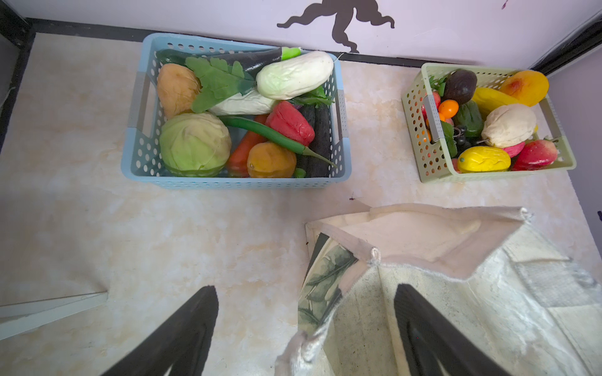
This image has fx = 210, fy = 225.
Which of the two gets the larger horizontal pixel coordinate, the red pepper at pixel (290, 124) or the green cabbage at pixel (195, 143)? the red pepper
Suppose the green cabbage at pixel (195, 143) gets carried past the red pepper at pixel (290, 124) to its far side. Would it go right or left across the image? right
